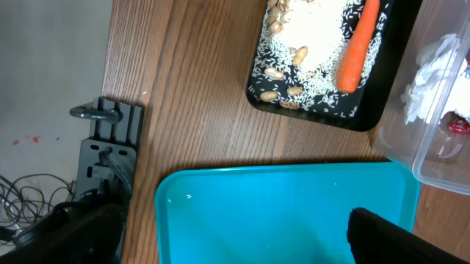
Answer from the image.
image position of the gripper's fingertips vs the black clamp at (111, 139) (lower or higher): lower
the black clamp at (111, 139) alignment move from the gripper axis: 6in to the left / 3in down
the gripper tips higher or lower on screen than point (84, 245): higher
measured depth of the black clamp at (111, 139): 12in
